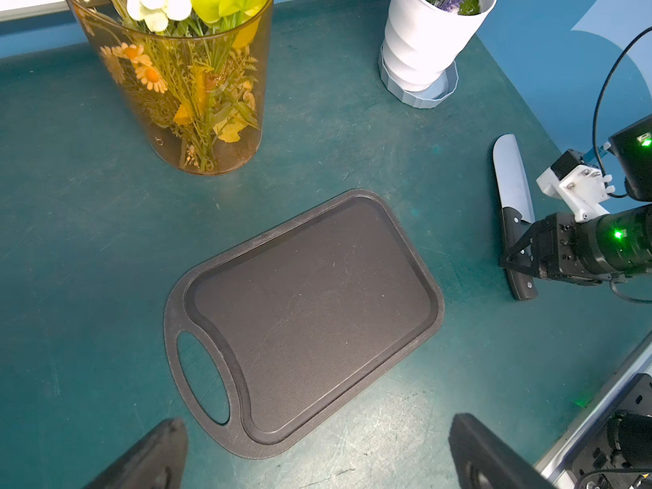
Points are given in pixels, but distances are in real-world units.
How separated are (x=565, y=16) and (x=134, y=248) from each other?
2.366 feet

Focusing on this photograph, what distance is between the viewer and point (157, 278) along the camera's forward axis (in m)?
0.28

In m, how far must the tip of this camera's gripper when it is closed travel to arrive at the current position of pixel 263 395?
0.21

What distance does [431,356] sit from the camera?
32.9cm

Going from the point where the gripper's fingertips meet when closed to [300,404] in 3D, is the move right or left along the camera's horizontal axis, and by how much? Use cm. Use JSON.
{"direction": "left", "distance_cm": 2.5}

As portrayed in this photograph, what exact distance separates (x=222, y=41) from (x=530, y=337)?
0.46 meters

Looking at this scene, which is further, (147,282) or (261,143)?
(261,143)

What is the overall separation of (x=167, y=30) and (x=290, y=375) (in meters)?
0.30

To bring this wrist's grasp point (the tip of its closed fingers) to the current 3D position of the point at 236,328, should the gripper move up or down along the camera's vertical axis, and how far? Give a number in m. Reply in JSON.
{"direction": "down", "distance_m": 0.030}

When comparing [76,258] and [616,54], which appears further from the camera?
[616,54]

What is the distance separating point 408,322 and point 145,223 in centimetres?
32.1

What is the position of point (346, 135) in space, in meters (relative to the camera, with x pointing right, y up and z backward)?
(0.029, 0.143, -0.396)

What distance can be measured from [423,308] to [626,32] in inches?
19.48

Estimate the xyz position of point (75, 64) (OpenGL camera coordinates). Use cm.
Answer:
(-30.0, 20.1, -33.2)

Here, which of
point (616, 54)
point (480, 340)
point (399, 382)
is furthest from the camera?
point (616, 54)

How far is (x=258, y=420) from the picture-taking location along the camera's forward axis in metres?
0.27

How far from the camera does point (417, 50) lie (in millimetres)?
371

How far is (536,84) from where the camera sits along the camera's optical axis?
50.7 centimetres

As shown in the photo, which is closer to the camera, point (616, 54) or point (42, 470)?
point (42, 470)

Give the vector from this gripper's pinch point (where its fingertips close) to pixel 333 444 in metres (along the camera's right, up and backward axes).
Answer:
(0.010, -0.142, -0.185)

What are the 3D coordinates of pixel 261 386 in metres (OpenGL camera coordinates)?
(-0.067, -0.139, -0.278)

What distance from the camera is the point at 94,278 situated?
271 mm

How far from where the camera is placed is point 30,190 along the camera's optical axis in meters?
0.28

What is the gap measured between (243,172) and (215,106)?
0.09 meters

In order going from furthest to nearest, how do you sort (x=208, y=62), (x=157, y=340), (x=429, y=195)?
(x=429, y=195)
(x=157, y=340)
(x=208, y=62)

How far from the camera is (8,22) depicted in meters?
0.30

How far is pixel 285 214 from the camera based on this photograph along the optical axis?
339mm
